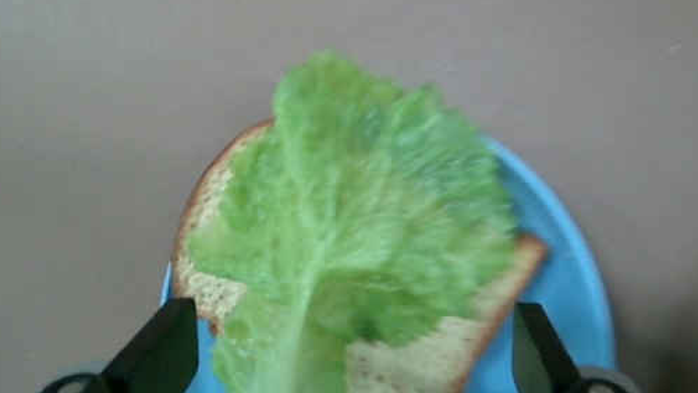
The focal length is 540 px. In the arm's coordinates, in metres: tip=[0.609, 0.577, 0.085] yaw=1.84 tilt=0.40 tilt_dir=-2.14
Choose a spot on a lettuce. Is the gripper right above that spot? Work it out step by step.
Lettuce: at (349, 229)
Spot straight below the gripper: (391, 296)
Offset right in the image: about -0.013 m
Offset up in the image: about 0.025 m
Image right, in the arm's axes = (cos(yaw), sin(yaw)) = (cos(1.84), sin(1.84)) = (-0.266, 0.964)
Image up, in the arm's axes = (-sin(yaw), cos(yaw)) = (-0.964, -0.266)
Move = offset right * image right + offset up * image up = -0.013 * (-0.266, 0.964) + 0.025 * (-0.964, -0.266) = (-0.021, -0.019) m
New position = tip + move = (0.609, 0.577) + (-0.021, -0.019) = (0.588, 0.558) m
Length of the move = sqrt((-0.021)^2 + (-0.019)^2) = 0.028 m
Lined up (within 0.02 m)? 0.028 >= 0.02, so no
